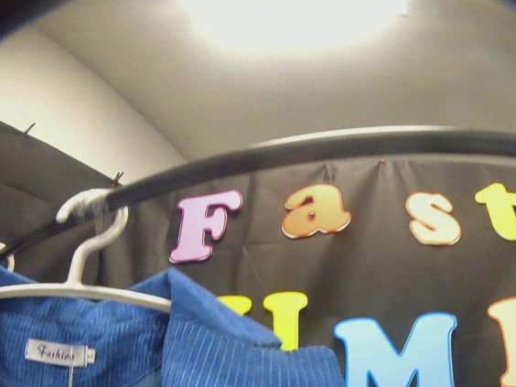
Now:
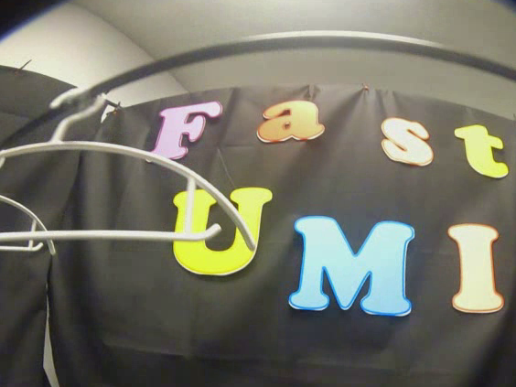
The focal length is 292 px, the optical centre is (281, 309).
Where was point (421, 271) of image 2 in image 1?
[466, 358]
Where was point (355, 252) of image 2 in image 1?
[399, 351]
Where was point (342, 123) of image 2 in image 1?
[366, 206]
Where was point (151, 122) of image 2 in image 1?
[170, 214]
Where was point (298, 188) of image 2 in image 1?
[333, 289]
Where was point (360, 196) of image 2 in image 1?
[396, 289]
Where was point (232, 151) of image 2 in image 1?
[259, 249]
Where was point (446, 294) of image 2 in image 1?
[493, 376]
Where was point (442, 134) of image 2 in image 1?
[464, 202]
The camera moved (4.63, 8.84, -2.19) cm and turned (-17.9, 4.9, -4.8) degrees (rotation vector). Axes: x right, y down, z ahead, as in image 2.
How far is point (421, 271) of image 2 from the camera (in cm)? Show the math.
Match in image 1: (466, 358)
Lens distortion: too large to triangulate
Depth by eye ≈ 72.3 cm
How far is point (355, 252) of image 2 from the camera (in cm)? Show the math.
Match in image 1: (399, 351)
Lens distortion: too large to triangulate
Depth by eye ≈ 75.5 cm
